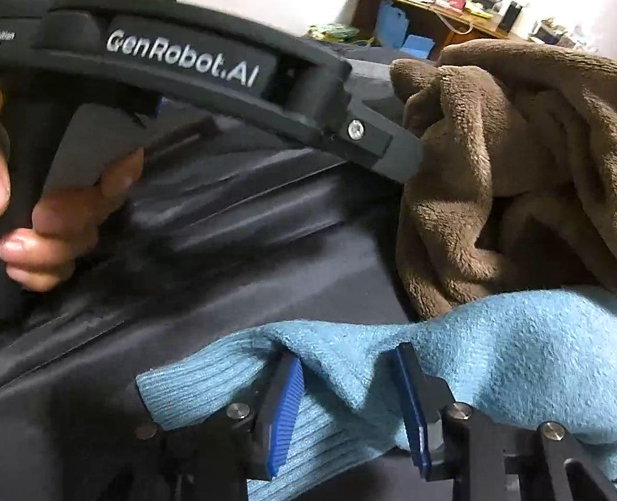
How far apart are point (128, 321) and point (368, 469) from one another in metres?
0.133

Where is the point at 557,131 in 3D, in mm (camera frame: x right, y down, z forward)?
(110, -58, 103)

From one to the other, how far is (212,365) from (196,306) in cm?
4.2

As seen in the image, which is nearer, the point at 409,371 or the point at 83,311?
the point at 409,371

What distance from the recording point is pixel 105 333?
0.134 meters

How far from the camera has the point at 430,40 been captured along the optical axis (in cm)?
110.2

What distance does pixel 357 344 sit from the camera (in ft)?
0.374

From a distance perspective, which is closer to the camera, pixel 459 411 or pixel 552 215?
pixel 459 411

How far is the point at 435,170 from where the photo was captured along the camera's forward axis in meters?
0.137

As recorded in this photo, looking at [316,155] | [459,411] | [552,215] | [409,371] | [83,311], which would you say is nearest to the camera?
[459,411]

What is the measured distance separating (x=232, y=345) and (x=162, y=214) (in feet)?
0.308

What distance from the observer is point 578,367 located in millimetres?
80

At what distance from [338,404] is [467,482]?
69 mm

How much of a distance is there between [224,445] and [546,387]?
112 millimetres

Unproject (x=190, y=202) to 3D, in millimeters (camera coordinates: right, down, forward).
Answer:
(-68, -28, 171)

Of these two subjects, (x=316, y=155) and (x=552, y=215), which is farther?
(x=316, y=155)

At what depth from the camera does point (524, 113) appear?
0.378 ft

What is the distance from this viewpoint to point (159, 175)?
0.582 feet

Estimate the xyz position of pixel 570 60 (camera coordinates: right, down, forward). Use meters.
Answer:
(0.102, -0.082, 0.077)

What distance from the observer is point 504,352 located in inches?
3.98

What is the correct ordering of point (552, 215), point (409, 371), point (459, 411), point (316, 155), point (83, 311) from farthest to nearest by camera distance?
1. point (316, 155)
2. point (83, 311)
3. point (552, 215)
4. point (409, 371)
5. point (459, 411)

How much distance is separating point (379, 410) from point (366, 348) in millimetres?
24

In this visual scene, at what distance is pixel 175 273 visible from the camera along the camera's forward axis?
0.152 meters
